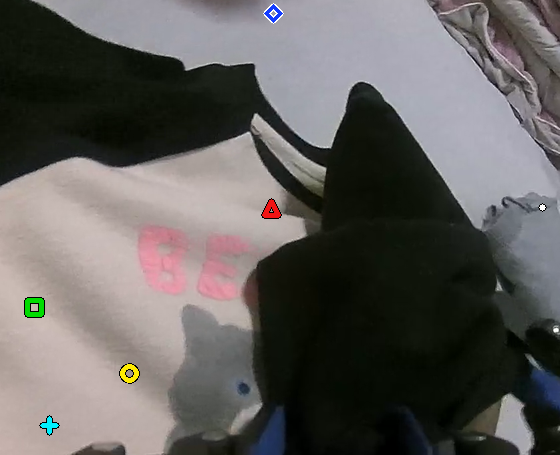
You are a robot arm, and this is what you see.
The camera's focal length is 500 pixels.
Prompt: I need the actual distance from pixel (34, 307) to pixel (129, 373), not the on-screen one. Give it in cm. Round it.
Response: ~4 centimeters

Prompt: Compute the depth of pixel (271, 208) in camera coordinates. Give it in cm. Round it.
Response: ~24 centimeters

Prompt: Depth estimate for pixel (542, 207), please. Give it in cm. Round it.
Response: ~46 centimeters

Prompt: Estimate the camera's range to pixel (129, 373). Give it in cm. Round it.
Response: ~16 centimeters

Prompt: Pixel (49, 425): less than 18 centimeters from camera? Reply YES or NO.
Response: YES

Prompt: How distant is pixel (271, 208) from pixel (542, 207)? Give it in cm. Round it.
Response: ~35 centimeters

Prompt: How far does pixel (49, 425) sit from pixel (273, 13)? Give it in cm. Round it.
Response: ~33 centimeters

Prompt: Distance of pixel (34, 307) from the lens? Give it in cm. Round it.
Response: ~14 centimeters

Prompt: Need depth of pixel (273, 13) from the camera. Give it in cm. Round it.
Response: ~36 centimeters

